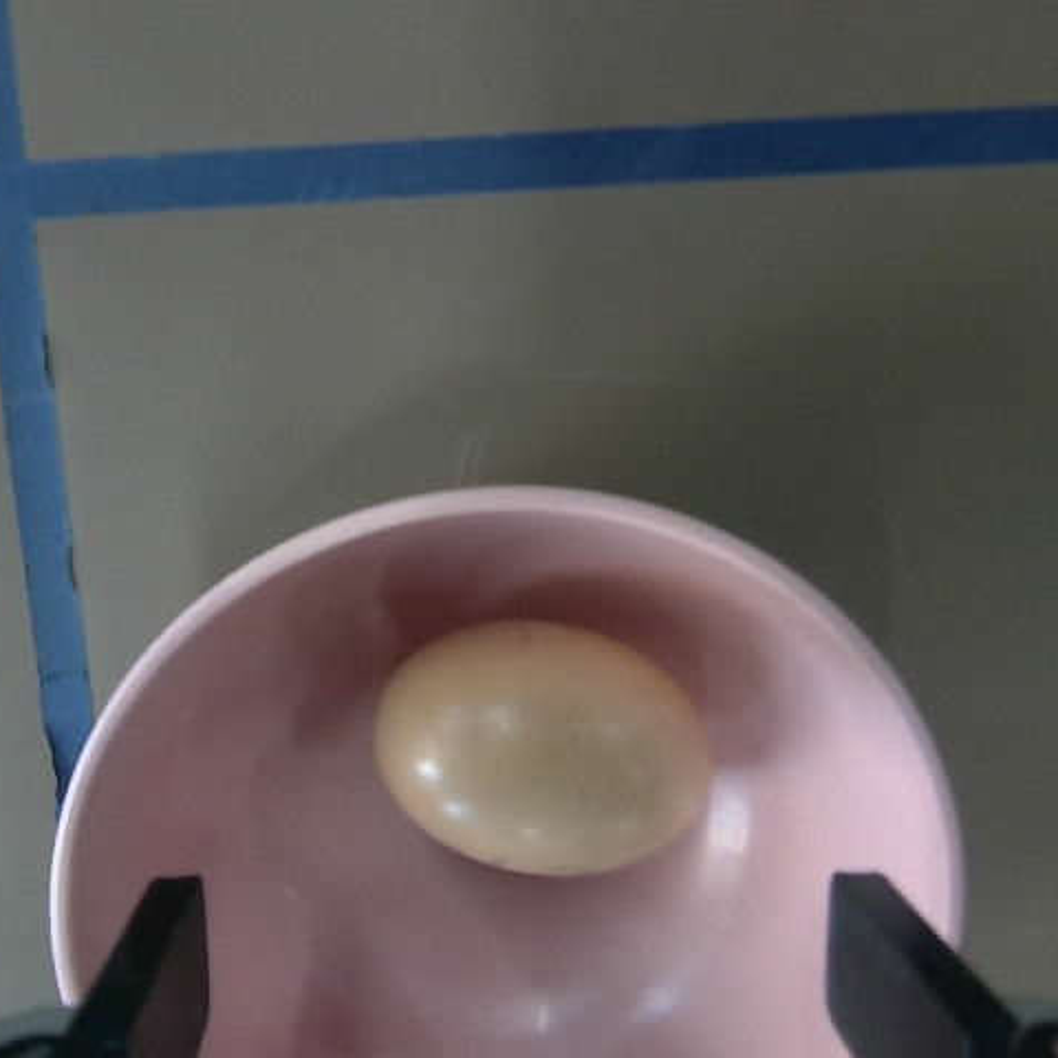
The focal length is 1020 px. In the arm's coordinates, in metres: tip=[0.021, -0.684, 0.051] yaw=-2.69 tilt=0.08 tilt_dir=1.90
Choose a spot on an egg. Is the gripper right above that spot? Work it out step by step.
Egg: at (541, 743)
Where the gripper would land: (506, 864)
Offset right in the picture ≈ 0.006 m
Offset up in the picture ≈ 0.022 m
Picture right, in the arm's axes = (cos(yaw), sin(yaw)) = (cos(-2.69), sin(-2.69)) = (-0.900, -0.436)
Picture up, in the arm's axes = (-sin(yaw), cos(yaw)) = (0.436, -0.900)
Move = offset right × picture right + offset up × picture up = 0.006 × (-0.900, -0.436) + 0.022 × (0.436, -0.900) = (0.004, -0.022) m
Target = tip + move = (0.021, -0.684) + (0.004, -0.022) = (0.025, -0.706) m
Length of the move = √(0.004² + (-0.022)²) = 0.022 m
Lined up (within 0.02 m)? 0.022 ≥ 0.02, so no
